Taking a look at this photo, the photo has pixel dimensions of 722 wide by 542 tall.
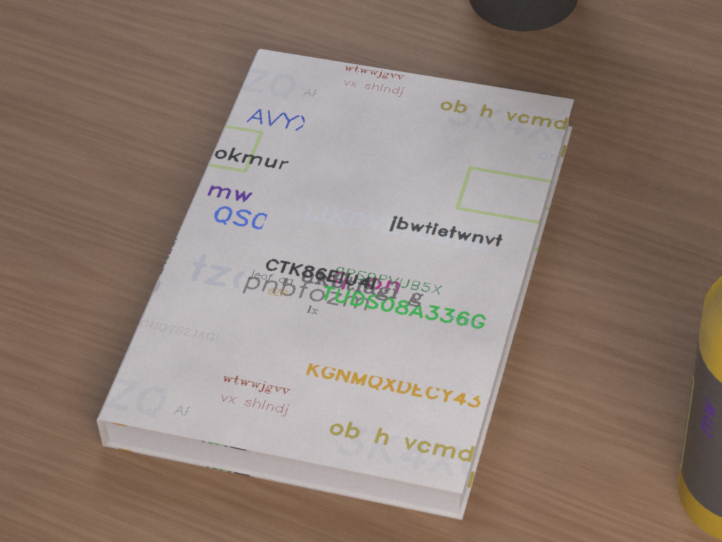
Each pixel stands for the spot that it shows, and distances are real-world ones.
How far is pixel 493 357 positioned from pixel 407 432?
51mm

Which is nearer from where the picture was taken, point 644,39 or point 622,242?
point 622,242

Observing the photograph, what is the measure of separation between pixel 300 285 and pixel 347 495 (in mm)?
98

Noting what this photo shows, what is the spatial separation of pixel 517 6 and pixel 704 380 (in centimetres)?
28.6

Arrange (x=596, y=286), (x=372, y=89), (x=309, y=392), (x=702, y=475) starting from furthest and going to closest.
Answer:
(x=372, y=89) > (x=596, y=286) > (x=309, y=392) > (x=702, y=475)

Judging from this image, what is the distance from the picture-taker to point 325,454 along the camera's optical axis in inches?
30.62

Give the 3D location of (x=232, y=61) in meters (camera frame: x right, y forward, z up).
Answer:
(-0.062, 0.950, 0.100)

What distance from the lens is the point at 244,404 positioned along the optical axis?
31.29 inches

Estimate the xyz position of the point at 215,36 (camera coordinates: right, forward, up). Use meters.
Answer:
(-0.071, 0.962, 0.114)

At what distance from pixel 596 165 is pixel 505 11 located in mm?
98

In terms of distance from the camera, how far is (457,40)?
3.128 feet

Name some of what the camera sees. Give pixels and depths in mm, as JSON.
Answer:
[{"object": "book", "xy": [345, 284], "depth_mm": 833}]

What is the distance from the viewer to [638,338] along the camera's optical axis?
0.832 meters

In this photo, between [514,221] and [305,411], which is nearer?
[305,411]

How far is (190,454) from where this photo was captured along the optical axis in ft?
2.618

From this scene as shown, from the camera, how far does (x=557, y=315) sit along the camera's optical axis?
0.842 metres

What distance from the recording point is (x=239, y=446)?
2.565 feet

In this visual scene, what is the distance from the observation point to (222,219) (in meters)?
0.859
